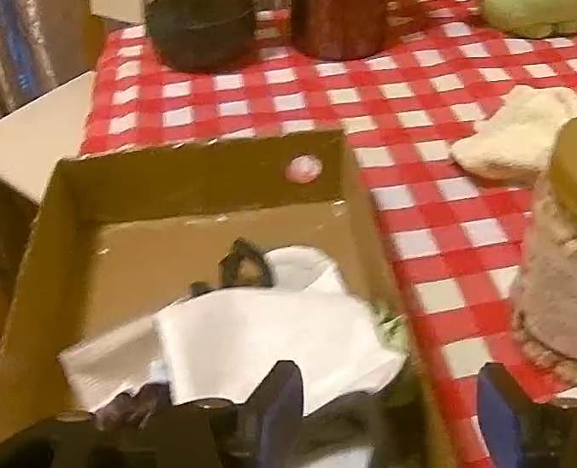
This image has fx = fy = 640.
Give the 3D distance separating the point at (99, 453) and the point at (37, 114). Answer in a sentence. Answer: The direct distance between the point at (99, 453) and the point at (37, 114) works out to 1.365 m.
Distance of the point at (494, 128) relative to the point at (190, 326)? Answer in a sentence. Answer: The 3D distance between the point at (190, 326) and the point at (494, 128) comes to 0.338 m.
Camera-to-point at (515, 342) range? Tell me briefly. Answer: The point at (515, 342) is at a depth of 0.379 m.
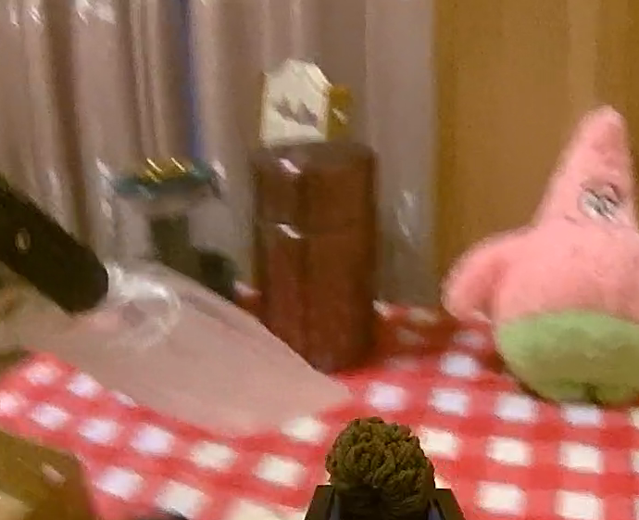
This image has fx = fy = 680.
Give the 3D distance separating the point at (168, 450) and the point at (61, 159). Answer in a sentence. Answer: The direct distance between the point at (168, 450) and the point at (61, 159) works out to 1.632 m.
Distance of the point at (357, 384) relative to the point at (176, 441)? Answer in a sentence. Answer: The 3D distance between the point at (176, 441) and the point at (357, 384) comes to 0.165 m.
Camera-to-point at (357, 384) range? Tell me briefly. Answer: The point at (357, 384) is at a depth of 0.594 m.
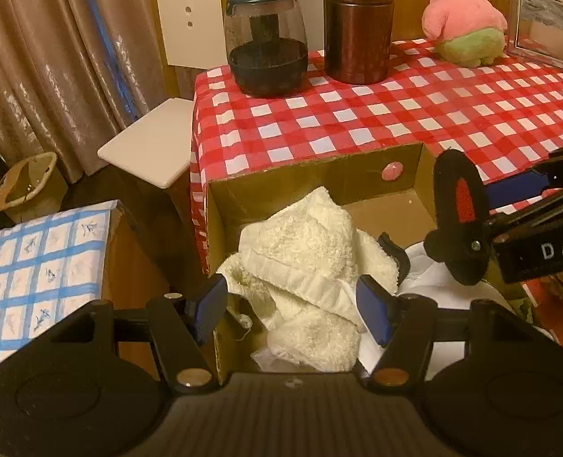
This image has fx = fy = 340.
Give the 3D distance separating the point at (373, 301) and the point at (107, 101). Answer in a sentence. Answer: The direct distance between the point at (373, 301) and the point at (107, 101) works out to 1.631 m.
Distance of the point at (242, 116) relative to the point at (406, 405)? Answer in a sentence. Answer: The 3D distance between the point at (406, 405) and the point at (242, 116) comes to 0.467 m.
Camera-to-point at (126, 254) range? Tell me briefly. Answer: The point at (126, 254) is at a depth of 0.827 m.
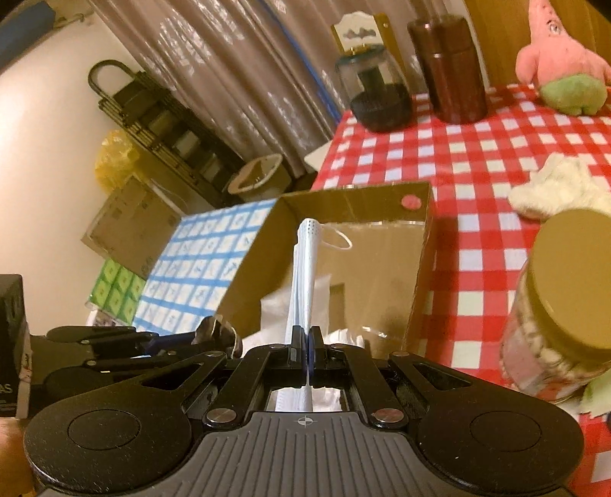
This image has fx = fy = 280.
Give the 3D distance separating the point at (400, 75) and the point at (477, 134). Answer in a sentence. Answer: The direct distance between the point at (400, 75) and the point at (477, 134) works out to 0.181 m.
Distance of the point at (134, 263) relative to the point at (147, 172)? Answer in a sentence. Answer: The 3D distance between the point at (147, 172) and the point at (134, 263) comes to 0.698 m.
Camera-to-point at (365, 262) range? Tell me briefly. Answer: The point at (365, 262) is at a depth of 0.349 m.
